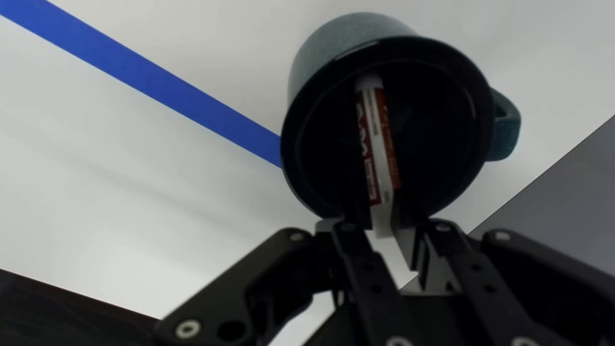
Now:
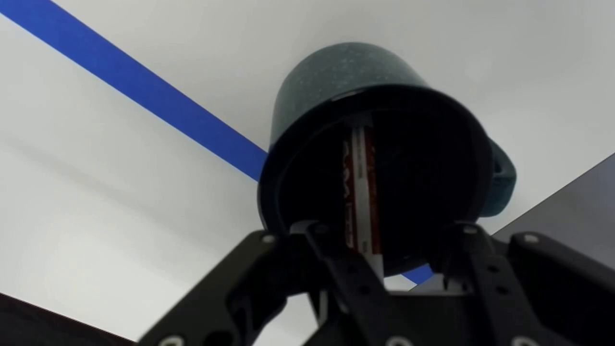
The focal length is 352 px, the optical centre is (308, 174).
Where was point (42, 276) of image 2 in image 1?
[92, 275]
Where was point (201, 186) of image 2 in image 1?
[225, 176]
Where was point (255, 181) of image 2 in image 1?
[275, 167]
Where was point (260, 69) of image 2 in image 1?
[268, 59]
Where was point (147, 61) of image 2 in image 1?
[165, 63]
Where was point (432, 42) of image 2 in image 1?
[429, 12]
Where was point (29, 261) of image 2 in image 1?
[79, 262]
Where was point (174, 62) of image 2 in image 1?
[189, 61]
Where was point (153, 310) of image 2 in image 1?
hidden
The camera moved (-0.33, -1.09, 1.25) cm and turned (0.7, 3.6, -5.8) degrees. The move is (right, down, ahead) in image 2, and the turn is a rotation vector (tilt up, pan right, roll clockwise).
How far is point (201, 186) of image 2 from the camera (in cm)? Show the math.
Match in image 1: (225, 176)
Lens distortion: small
Without the rotation = (225, 176) rotated by (-0.7, -3.6, 5.8) degrees = (201, 171)
Shift in y = 171 - 186 = -15 px
Pixels from centre = 171 - 174 = -3 px
Depth = (focal length * move down - pixels from centre * move ahead) / shift = (352 * (-1.09) - (-3) * 1.25) / (-15) = (-383.68 - (-3.75)) / (-15) = -379.93 / (-15) = 25.3 cm
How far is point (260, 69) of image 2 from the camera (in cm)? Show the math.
Match in image 1: (268, 59)
Lens distortion: small
Without the rotation = (268, 59) rotated by (-0.7, -3.6, 5.8) degrees = (257, 58)
Shift in y = 58 - 69 = -11 px
Pixels from centre = 58 - 174 = -116 px
Depth = (focal length * move down - pixels from centre * move ahead) / shift = (352 * (-1.09) - (-116) * 1.25) / (-11) = (-383.68 - (-145)) / (-11) = -238.68 / (-11) = 21.7 cm
